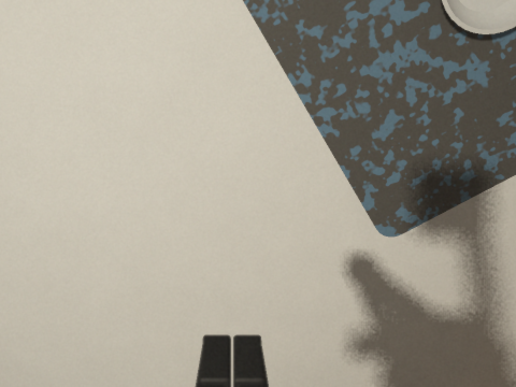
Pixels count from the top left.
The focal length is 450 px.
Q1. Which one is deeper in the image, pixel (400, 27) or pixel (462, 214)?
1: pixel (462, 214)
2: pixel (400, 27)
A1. 1: pixel (462, 214)

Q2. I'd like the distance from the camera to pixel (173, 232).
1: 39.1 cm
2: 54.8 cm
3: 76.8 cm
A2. 1: 39.1 cm

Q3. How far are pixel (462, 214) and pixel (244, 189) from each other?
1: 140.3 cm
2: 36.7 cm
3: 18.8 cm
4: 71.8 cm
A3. 3: 18.8 cm

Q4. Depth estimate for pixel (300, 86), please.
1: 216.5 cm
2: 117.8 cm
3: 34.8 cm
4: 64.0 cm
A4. 3: 34.8 cm

